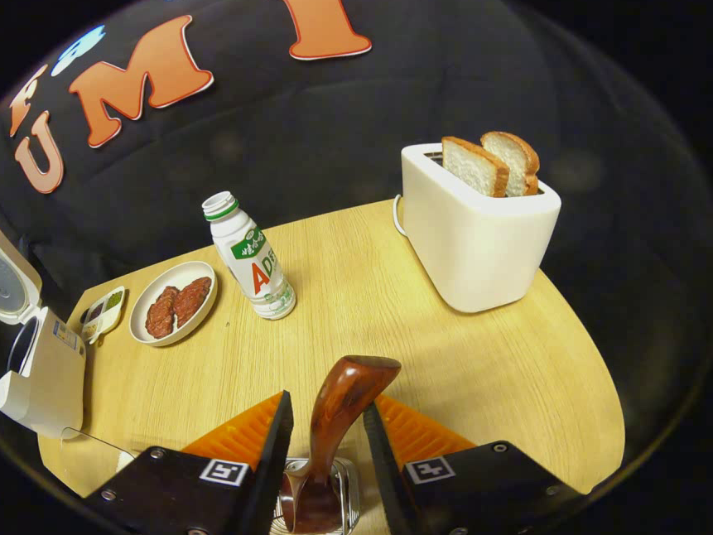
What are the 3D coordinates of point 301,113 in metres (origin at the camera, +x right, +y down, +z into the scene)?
(-0.100, -0.364, 0.453)

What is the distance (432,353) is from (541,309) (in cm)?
16.2

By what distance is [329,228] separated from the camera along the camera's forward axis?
0.501m

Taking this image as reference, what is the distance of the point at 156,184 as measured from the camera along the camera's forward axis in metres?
0.483

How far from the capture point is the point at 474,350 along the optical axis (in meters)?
0.260

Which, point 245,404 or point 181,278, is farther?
point 181,278

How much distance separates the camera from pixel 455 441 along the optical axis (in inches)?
3.32

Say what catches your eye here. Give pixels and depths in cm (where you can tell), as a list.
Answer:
- wooden spoon (335, 410): 10.8 cm
- wire chopstick holder (352, 501)

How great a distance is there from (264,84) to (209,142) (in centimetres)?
18.8

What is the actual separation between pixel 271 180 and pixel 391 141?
287mm

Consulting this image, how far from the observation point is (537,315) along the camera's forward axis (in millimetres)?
273

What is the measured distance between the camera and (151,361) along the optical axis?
11.81 inches

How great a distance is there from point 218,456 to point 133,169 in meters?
0.707

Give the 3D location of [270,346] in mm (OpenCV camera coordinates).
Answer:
(-107, 114, 309)

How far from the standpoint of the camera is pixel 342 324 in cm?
32.2

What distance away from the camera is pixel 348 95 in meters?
0.436
